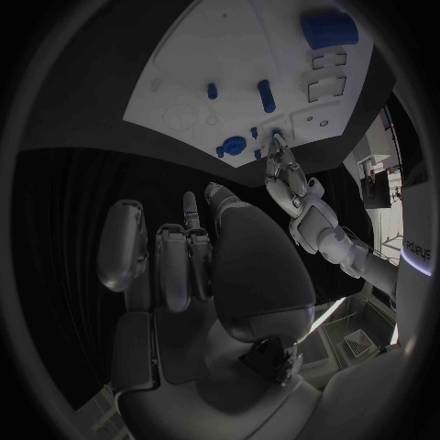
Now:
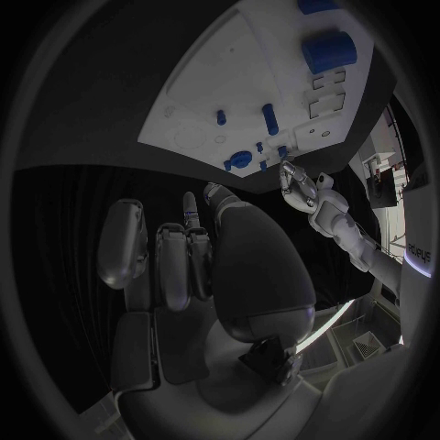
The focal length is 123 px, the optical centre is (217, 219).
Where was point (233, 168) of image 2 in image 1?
[226, 155]
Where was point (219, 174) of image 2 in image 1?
[211, 162]
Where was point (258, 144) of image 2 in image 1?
[253, 129]
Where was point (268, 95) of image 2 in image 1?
[264, 71]
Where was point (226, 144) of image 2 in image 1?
[219, 127]
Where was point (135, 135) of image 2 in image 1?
[120, 112]
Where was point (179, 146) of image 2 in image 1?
[167, 126]
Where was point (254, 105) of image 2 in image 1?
[249, 81]
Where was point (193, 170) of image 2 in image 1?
[184, 157]
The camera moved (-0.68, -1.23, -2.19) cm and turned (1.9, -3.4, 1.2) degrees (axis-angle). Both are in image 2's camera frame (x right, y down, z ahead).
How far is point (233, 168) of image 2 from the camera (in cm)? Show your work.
Same point in image 1: (226, 155)
Lens distortion: too large to triangulate
Depth by eye: about 39.1 cm
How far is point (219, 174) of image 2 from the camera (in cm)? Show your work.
Same point in image 1: (211, 162)
Lens distortion: too large to triangulate
Depth by eye: about 43.1 cm
